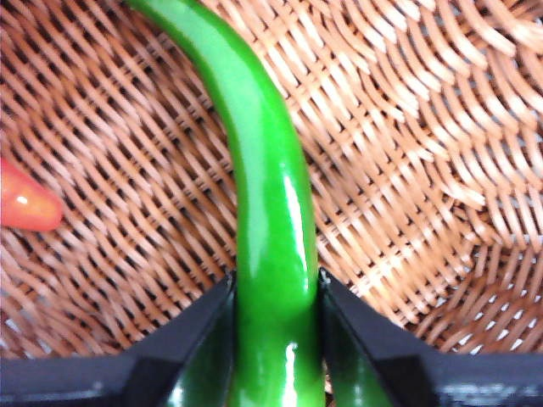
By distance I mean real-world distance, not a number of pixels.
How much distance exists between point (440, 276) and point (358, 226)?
1.56 inches

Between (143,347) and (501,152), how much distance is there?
12.5 cm

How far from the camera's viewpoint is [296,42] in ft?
0.464

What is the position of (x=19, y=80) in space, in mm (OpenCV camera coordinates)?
(-94, -45, 141)

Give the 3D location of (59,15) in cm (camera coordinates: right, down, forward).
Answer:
(-7.8, -6.7, 13.8)

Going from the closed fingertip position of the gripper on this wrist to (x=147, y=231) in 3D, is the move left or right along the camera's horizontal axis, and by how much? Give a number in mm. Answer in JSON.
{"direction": "left", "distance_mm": 50}

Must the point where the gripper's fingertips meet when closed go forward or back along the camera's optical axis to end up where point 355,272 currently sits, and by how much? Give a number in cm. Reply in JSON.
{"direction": "forward", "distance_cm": 2.0}

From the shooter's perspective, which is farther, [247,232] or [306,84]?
[306,84]

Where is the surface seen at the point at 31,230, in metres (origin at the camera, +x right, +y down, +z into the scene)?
(-0.086, 0.009, 0.136)

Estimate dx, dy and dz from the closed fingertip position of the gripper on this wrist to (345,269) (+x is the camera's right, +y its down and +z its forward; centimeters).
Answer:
(2.7, -0.1, 1.9)

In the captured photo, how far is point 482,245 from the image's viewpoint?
6.02 inches

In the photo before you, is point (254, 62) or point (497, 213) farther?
point (497, 213)

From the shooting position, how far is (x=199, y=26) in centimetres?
11.5

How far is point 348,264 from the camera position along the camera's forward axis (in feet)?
0.500

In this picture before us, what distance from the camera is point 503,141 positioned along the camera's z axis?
0.130 meters

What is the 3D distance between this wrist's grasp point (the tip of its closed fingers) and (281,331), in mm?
29

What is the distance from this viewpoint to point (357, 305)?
0.332 feet

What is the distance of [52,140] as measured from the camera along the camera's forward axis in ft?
0.464

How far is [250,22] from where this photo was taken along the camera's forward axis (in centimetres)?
14.0

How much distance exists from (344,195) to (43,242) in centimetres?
11.6

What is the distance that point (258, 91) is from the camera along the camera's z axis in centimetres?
11.0

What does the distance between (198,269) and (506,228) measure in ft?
0.386

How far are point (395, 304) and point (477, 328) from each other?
30 millimetres

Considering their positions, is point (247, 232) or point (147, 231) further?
point (147, 231)

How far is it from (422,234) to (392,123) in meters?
0.045
